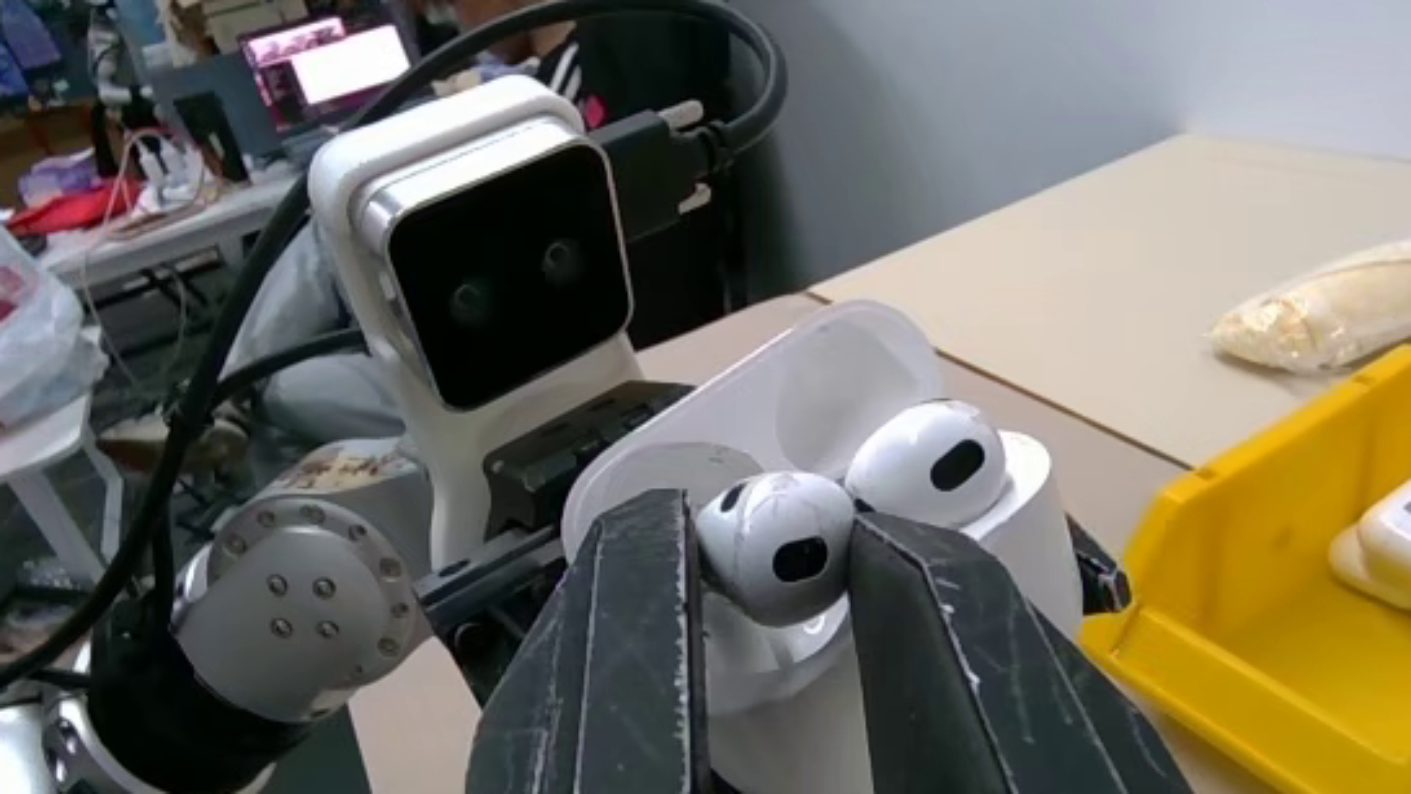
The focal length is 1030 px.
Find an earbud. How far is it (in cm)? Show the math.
Location: (776, 531)
Opposite edges: (758, 476), (806, 618)
Apparent size = sqrt((806 - 758)^2 + (618 - 476)^2) = 150 px
True size: about 1.4 cm
Distance from the camera = focal length * true size / apparent size = 1030 * 1.4 / 150 = 9.6 cm
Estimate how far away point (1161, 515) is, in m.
0.33
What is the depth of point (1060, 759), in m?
0.06
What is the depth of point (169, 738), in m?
0.28
